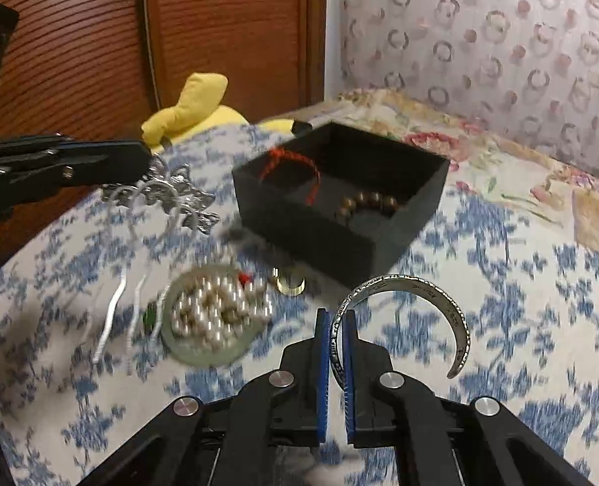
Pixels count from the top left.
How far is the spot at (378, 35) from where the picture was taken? Roughly 174.3 centimetres
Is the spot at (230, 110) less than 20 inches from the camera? Nope
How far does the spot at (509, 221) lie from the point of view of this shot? Roughly 24.6 centimetres
